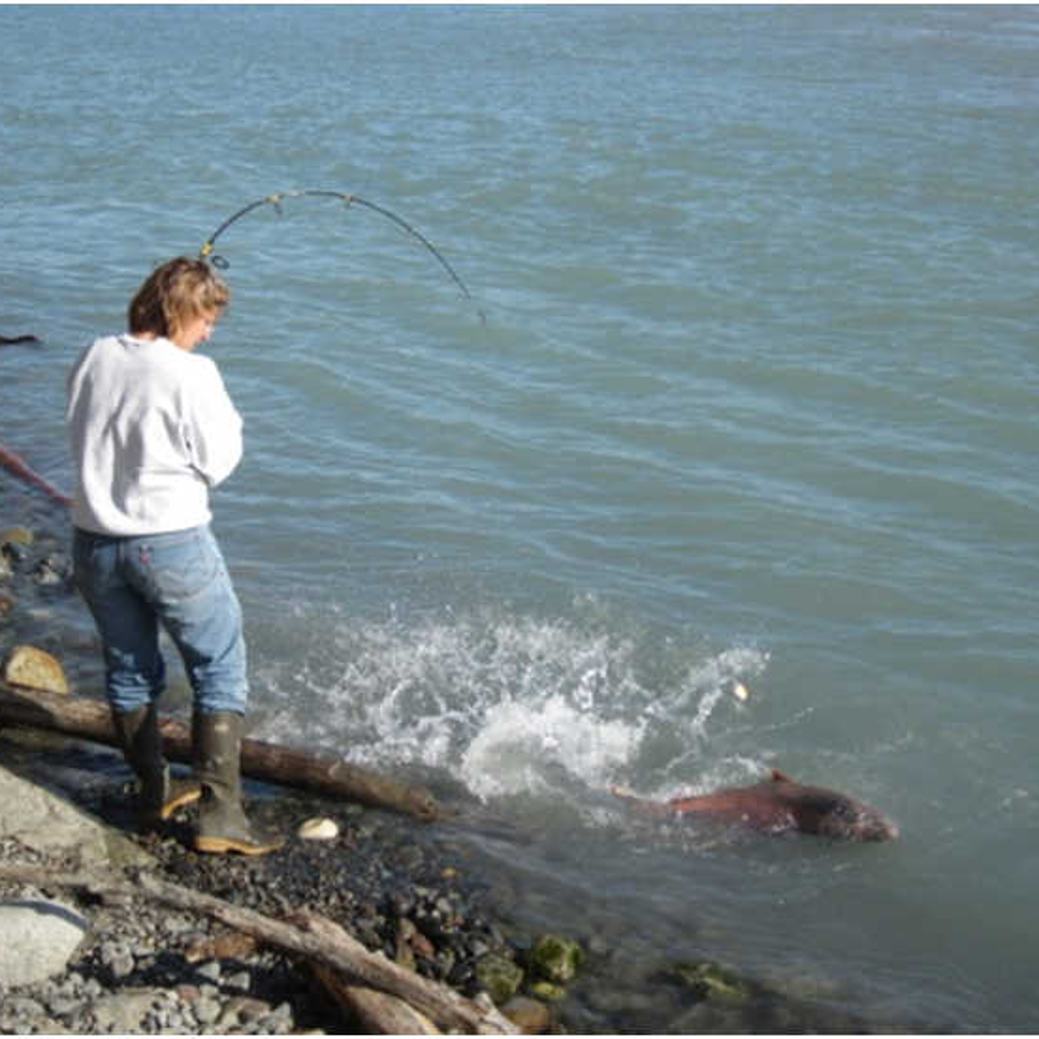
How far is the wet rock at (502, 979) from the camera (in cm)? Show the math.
Edges: (499, 954), (499, 1004)
True size: about 16.9 cm
Size in pixels = 1004 - 954 = 50 px
Focal length: about 1690 px
Distance = focal length * true size / size in pixels = 1690 * 16.9 / 50 = 571.2 cm
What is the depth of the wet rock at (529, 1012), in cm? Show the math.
Edges: (502, 1013), (552, 1013)
True size: about 16.2 cm
Size in pixels = 552 - 502 = 50 px
Distance = focal length * true size / size in pixels = 1690 * 16.2 / 50 = 547.6 cm
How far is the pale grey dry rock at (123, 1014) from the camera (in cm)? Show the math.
Edges: (91, 1008), (152, 1008)
True size: about 17.6 cm
Size in pixels = 152 - 91 = 61 px
Distance = focal length * true size / size in pixels = 1690 * 17.6 / 61 = 487.6 cm
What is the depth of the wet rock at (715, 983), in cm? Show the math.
Edges: (673, 975), (745, 986)
True size: about 26.0 cm
Size in pixels = sqrt((745 - 673)^2 + (986 - 975)^2) = 73 px
Distance = focal length * true size / size in pixels = 1690 * 26.0 / 73 = 601.9 cm
